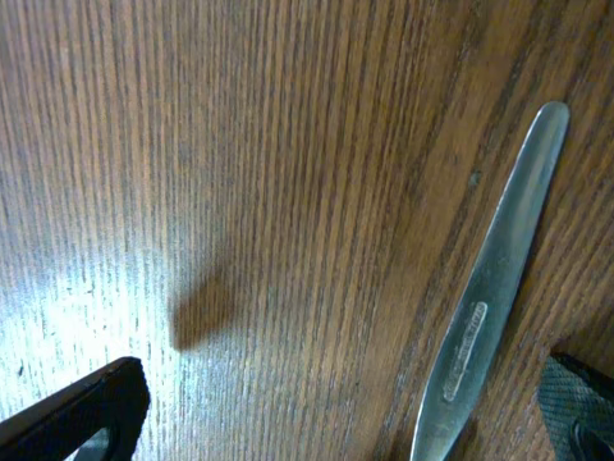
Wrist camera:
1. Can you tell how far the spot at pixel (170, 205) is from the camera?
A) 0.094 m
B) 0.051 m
A)
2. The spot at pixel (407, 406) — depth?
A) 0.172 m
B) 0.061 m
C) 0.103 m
C)
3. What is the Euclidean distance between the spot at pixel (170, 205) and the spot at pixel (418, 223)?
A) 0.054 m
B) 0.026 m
A)
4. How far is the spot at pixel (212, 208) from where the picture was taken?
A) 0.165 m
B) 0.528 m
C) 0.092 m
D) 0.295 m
C)
